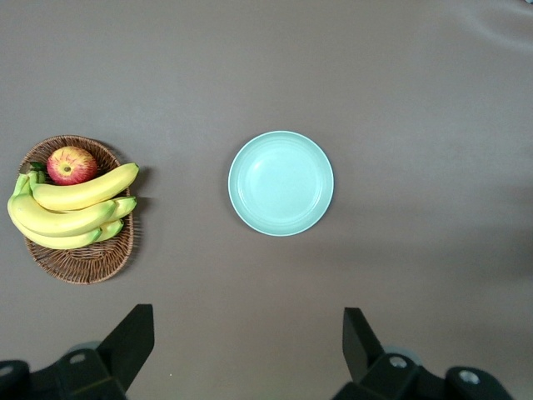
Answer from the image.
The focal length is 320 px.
The real width of the mint-green plate located at (280, 181) is roughly 7.8 inches.
